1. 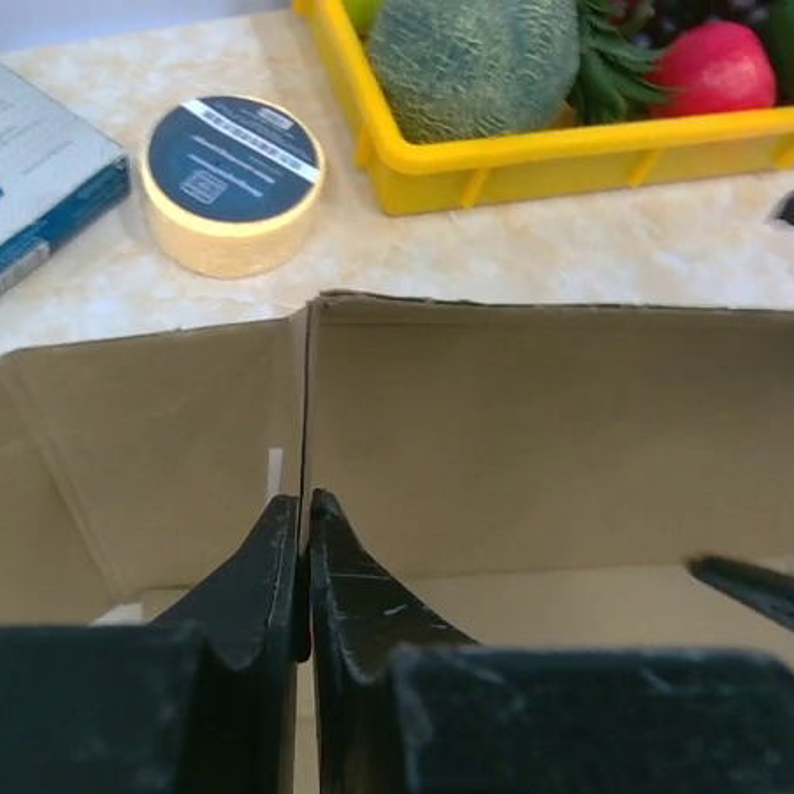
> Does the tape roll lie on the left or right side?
left
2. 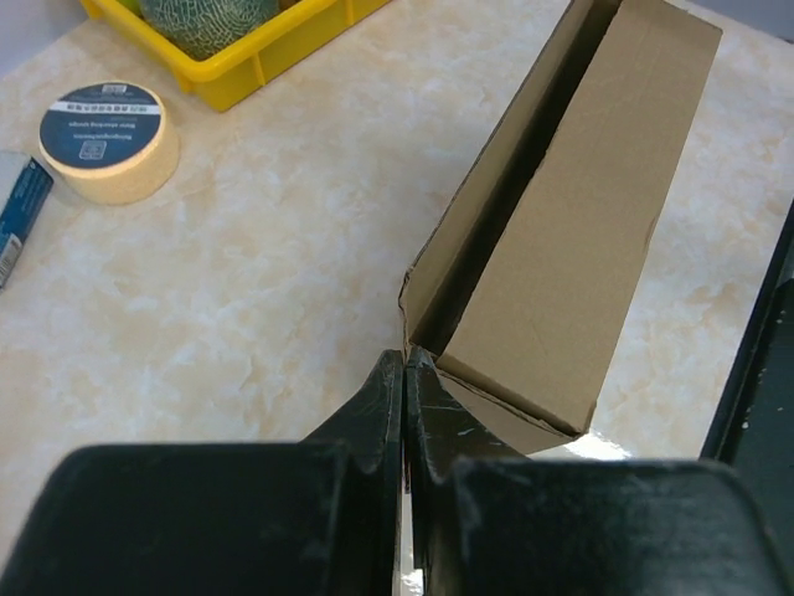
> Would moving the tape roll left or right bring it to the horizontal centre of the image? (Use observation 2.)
right
